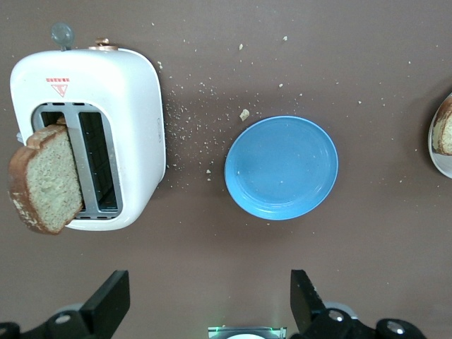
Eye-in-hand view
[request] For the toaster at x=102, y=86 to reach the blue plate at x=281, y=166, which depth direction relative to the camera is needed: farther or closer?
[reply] Farther
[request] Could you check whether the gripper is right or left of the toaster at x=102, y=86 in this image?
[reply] Right
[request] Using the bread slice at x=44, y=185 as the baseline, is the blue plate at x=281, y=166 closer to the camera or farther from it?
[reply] Farther
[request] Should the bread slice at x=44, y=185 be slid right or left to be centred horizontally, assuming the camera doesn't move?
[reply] Right
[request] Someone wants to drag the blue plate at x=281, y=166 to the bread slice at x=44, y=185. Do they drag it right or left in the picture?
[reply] Left
